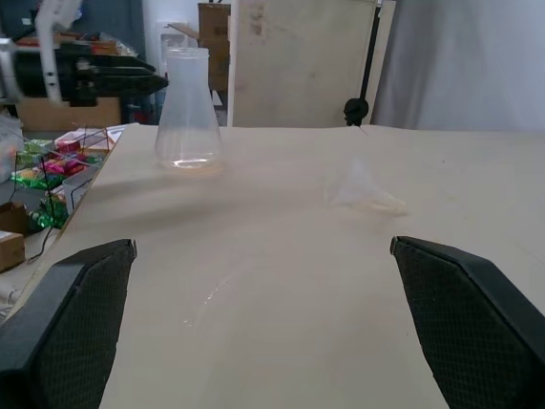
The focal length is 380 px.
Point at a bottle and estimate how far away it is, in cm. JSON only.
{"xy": [189, 145], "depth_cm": 43.6}
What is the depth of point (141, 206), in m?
0.404
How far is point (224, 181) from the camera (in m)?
0.478
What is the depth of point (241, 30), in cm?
112.5
